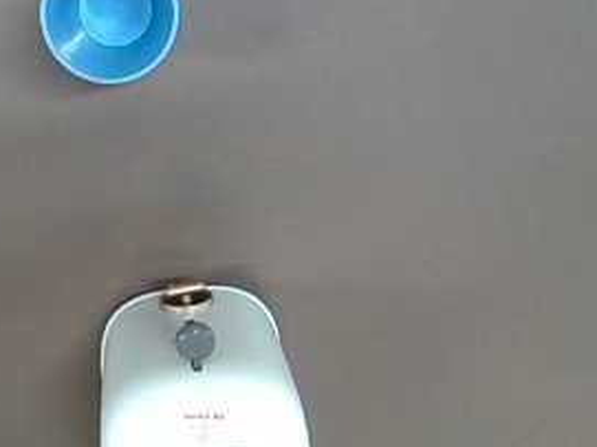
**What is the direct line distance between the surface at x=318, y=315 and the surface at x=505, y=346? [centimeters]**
15.1 cm

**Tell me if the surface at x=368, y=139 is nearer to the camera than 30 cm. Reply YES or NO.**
NO

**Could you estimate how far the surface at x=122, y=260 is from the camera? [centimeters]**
64.4 cm

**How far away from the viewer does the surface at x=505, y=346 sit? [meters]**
0.714 m

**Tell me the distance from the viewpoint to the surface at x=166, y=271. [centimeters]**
65.2 cm

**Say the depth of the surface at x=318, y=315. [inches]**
26.8 in

